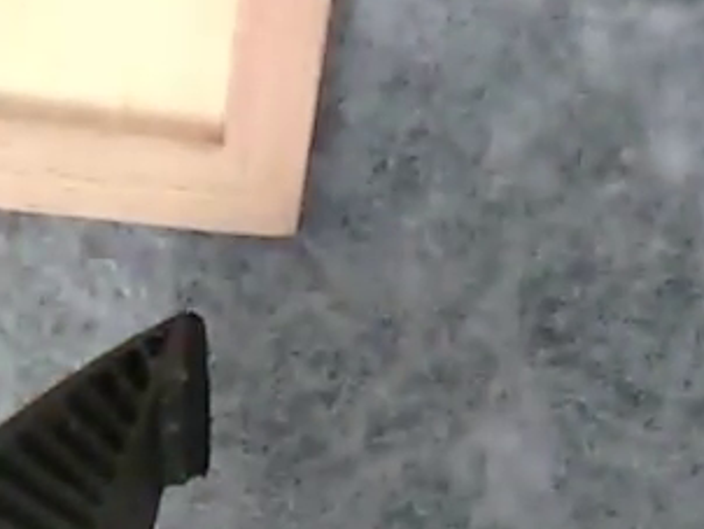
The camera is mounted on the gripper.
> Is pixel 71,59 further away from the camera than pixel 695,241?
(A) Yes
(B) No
(B) No
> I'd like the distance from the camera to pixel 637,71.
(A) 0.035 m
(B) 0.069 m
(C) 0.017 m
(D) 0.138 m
(D) 0.138 m
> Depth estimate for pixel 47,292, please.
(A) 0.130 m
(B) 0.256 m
(A) 0.130 m
